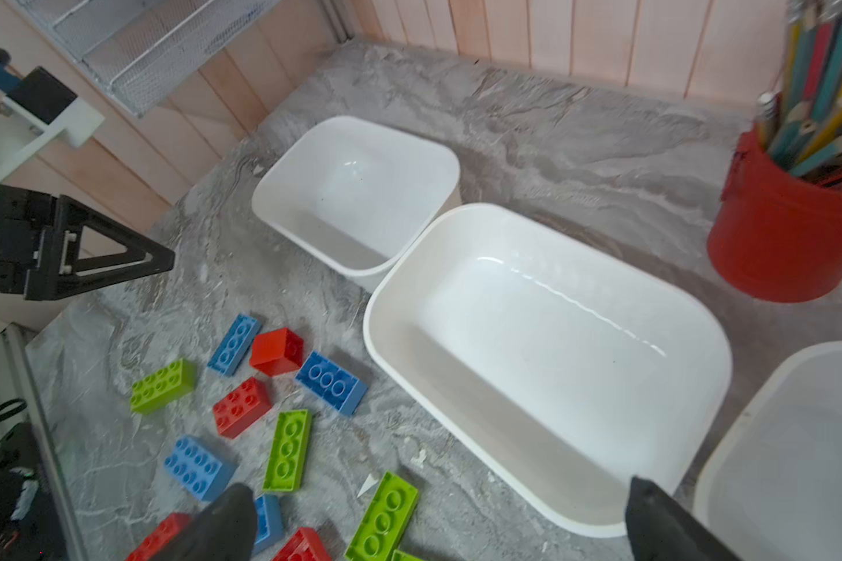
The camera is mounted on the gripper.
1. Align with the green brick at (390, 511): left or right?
left
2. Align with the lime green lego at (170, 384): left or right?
left
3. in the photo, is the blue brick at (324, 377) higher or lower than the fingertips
higher
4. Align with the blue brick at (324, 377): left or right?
left
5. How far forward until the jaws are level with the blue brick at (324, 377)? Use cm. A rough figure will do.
23 cm
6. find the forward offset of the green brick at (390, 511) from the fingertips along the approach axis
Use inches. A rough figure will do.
5 in
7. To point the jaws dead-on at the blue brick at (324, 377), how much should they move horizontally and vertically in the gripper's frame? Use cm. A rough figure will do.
12 cm to the left / 15 cm down
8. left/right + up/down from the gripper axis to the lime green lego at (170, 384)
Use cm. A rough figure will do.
30 cm to the left / 19 cm down
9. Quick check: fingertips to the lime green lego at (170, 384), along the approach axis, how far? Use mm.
268 mm
